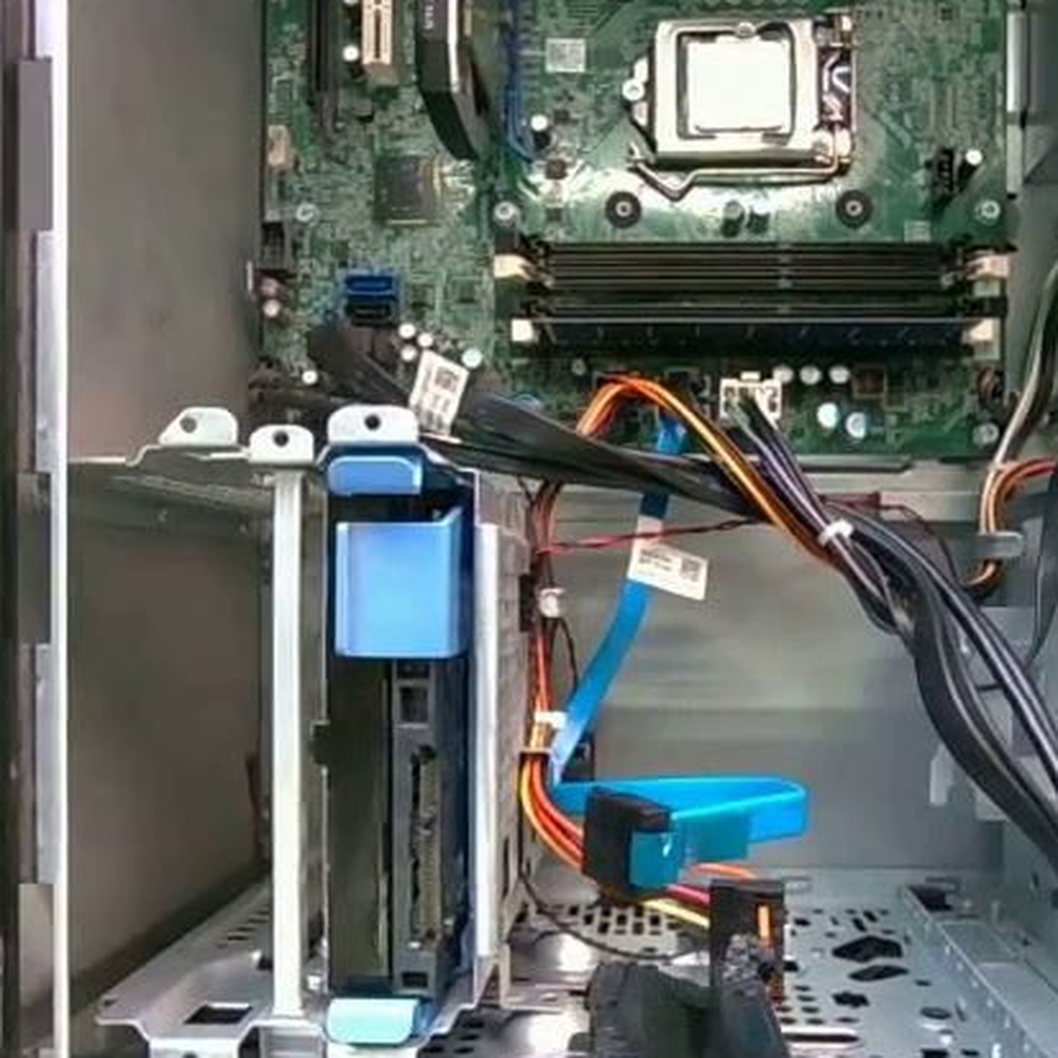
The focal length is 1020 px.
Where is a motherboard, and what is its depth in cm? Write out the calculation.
Pixel: (716, 188)
Edge pixels: (265, 220), (1008, 220)
Size in pixels = 1008 − 265 = 743 px
Real size ≈ 24.2 cm
Distance = focal length × real size / size in pixels = 1020 × 24.2 / 743 = 33.2 cm
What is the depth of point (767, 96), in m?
0.324
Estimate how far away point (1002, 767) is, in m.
0.223
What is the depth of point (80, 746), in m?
0.232
